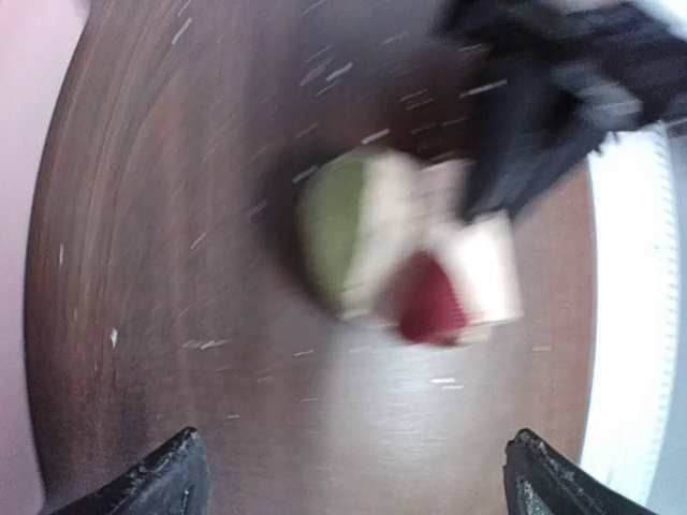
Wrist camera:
Operator: How far does the camera sit from the point at [165, 118], in cm? Roughly is fine.
Robot: 15 centimetres
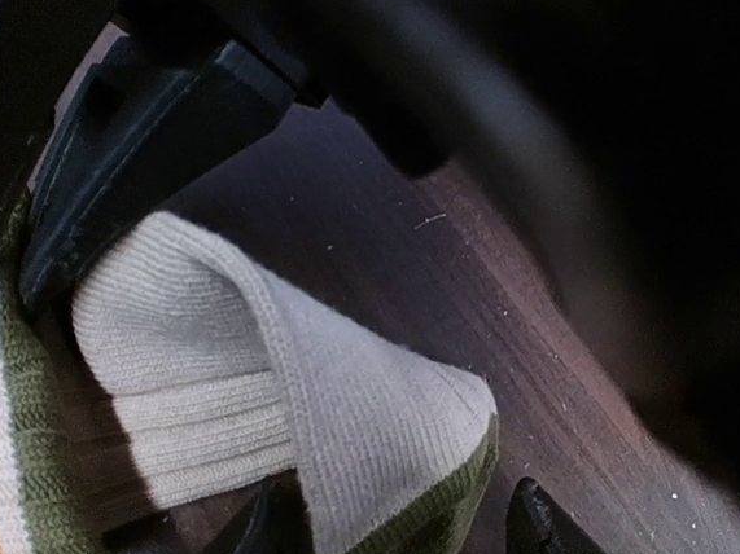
Operator: How far does the camera sit from the point at [230, 369], in cm? Roughly is fine.
Robot: 10 centimetres
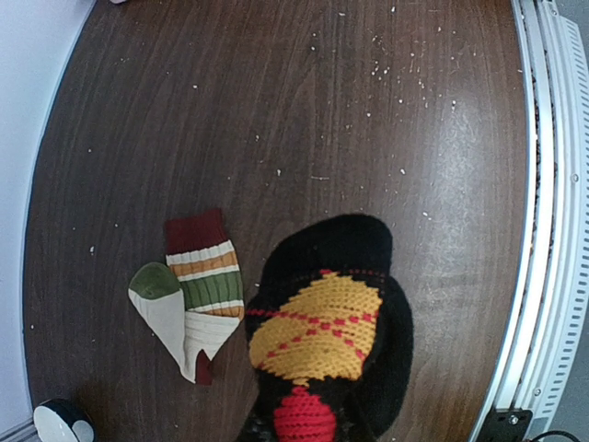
Operator: How far does the camera sit from the point at [109, 352], in cm? Roughly is fine.
Robot: 34 centimetres
